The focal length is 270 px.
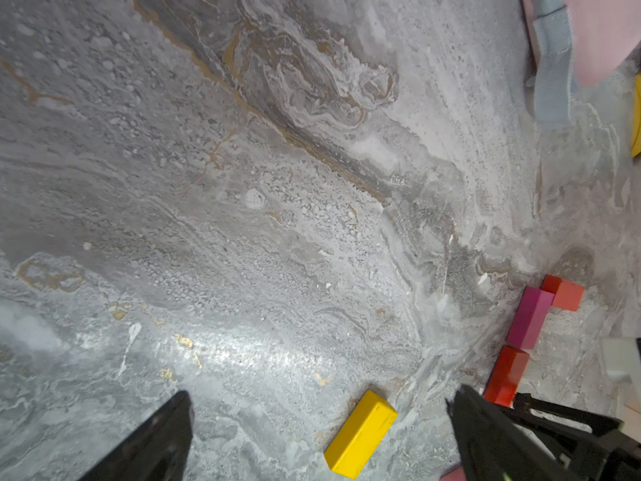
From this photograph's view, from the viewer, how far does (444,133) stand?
189 millimetres

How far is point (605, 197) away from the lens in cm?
30.4

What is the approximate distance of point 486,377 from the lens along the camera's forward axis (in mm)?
284

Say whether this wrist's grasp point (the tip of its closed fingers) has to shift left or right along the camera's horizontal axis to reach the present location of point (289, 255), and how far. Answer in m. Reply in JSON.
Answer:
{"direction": "left", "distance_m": 0.020}

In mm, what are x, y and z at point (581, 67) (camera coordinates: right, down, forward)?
(176, -109, 182)

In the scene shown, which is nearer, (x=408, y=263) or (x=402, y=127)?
(x=402, y=127)

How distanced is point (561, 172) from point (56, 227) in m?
0.376

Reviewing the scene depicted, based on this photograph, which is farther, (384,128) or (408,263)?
(408,263)

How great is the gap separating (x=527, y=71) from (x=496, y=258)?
142mm

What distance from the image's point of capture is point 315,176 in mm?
157

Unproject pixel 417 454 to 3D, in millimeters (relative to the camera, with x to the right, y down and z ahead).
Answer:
(96, 198, 260)

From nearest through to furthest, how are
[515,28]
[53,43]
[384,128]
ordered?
[53,43] < [384,128] < [515,28]

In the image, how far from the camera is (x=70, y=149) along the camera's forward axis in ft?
0.367

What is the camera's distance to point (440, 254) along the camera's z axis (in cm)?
21.3

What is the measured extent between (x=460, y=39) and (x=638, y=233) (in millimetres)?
412

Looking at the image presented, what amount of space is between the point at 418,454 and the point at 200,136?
0.317 metres

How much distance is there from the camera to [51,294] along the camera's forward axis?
0.119 m

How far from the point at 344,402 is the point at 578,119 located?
1.039 ft

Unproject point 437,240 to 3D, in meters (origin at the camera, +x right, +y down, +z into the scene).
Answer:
(0.091, 0.000, 0.208)

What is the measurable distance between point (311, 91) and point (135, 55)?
0.258ft

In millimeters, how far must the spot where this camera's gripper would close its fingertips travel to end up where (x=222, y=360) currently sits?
87

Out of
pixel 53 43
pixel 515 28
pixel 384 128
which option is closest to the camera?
pixel 53 43

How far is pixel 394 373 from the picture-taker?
0.221 meters

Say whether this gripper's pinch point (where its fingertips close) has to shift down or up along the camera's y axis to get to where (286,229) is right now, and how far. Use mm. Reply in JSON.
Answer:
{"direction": "up", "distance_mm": 58}

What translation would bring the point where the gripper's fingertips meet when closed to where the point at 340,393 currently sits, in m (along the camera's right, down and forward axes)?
(0.014, 0.056, 0.107)

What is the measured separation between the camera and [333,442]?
0.673 feet

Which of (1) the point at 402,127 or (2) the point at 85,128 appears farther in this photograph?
(1) the point at 402,127
